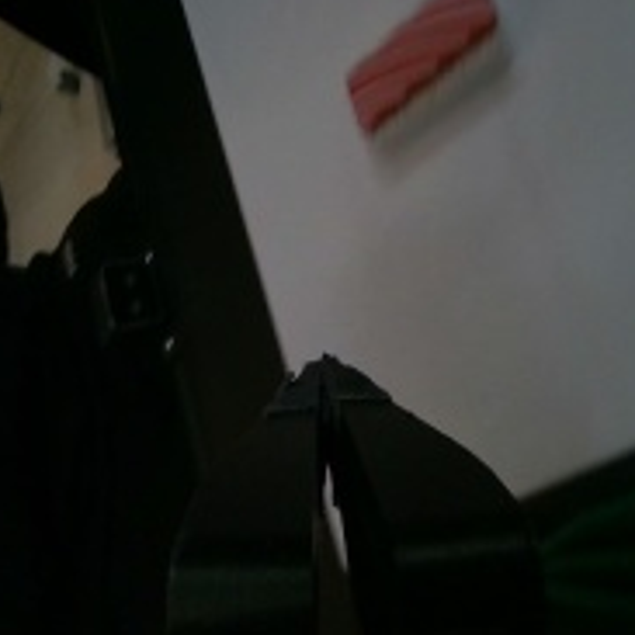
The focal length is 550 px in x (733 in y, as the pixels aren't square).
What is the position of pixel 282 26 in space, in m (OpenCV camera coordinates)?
(-0.026, -0.163, 0.406)

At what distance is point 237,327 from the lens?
0.415 metres

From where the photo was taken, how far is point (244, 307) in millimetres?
412

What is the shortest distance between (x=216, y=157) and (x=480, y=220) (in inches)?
8.89

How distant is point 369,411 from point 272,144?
316mm

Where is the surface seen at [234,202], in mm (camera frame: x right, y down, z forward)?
(-66, -67, 427)

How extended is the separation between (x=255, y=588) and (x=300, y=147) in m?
0.339

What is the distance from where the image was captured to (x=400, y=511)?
0.262ft

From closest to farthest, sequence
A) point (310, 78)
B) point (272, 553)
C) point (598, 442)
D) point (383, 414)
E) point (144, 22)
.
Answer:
point (272, 553) → point (383, 414) → point (598, 442) → point (310, 78) → point (144, 22)

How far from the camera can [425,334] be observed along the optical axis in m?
0.325

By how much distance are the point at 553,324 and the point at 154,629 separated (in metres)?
0.462

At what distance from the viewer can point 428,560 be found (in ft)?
0.236

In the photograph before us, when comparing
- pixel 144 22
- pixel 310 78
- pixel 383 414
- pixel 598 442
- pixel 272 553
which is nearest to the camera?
pixel 272 553

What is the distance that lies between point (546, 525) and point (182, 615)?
0.256m

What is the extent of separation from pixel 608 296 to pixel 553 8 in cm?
11.8

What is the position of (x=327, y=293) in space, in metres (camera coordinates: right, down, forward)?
(0.007, -0.012, 0.367)

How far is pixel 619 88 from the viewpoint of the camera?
272 millimetres

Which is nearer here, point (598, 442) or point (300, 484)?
point (300, 484)

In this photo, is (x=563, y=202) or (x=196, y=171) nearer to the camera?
(x=563, y=202)

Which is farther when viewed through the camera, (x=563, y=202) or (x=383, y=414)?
(x=563, y=202)

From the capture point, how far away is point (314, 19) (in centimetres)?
38.8

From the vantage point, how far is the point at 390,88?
1.004 feet

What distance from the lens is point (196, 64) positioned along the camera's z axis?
464 millimetres
